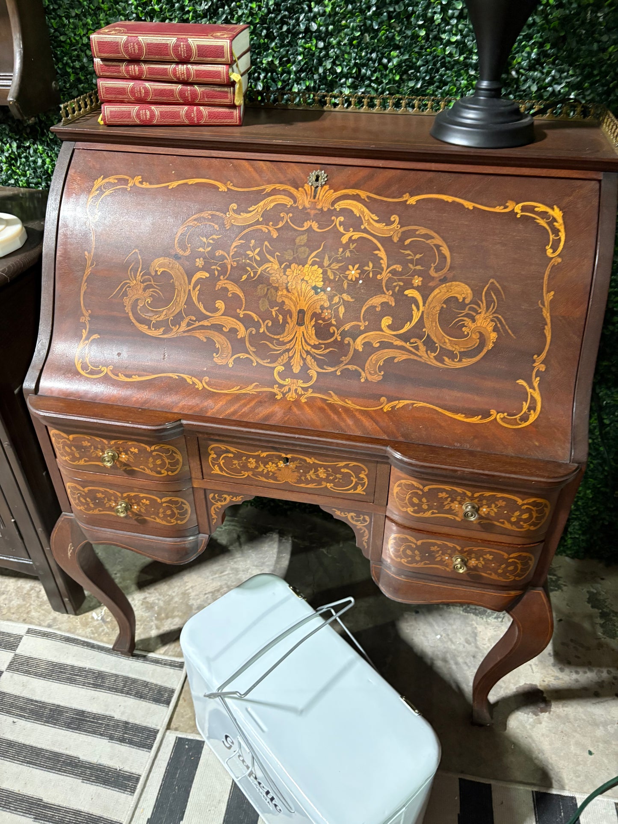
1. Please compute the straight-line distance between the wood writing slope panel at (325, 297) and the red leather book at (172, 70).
Roughly 0.42 m in a straight line.
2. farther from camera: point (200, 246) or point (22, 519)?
It would be point (22, 519).
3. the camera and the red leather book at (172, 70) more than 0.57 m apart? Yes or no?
yes
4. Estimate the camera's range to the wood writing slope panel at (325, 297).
It's 1.25 m away.
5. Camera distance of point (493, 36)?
It's roughly 1.19 m from the lens.
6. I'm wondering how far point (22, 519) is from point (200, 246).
My estimate is 0.66 m.
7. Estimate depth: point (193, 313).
About 1.29 m from the camera.
